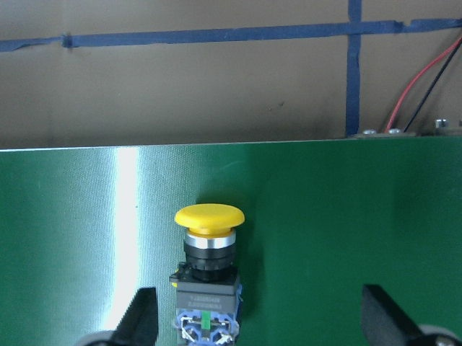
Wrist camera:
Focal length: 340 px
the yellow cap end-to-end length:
0.041 meters
